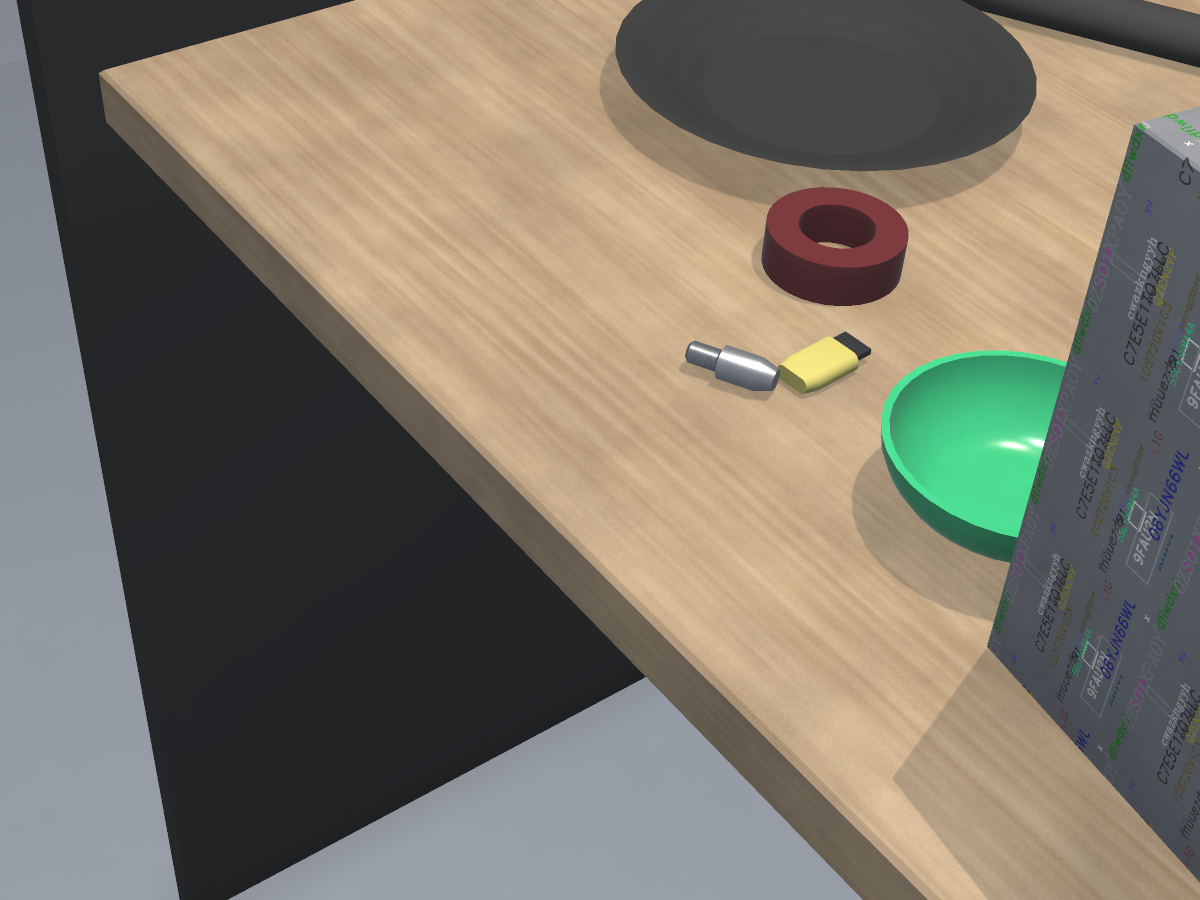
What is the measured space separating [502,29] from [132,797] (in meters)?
0.794

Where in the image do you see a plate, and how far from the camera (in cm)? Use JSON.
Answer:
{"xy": [830, 78], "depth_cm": 85.0}

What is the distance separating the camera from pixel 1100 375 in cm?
49.1

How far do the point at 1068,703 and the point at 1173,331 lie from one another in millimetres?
140

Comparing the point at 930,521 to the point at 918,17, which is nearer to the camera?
the point at 930,521

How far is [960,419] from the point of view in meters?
0.650

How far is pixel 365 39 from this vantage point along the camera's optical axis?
34.05 inches

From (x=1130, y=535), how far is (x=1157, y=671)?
40mm

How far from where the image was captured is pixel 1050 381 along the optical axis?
648 mm

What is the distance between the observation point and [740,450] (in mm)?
649

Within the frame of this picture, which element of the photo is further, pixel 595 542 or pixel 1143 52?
pixel 1143 52

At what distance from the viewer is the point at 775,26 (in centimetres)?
88.3

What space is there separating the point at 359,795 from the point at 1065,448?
96.1 centimetres

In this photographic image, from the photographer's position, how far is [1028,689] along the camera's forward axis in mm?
565

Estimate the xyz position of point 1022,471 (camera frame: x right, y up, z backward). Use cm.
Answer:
(15.2, -0.8, -64.1)

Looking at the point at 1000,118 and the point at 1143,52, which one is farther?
the point at 1143,52

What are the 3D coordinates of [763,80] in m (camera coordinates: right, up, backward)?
(0.078, 0.176, -0.846)

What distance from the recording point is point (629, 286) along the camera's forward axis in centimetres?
72.2
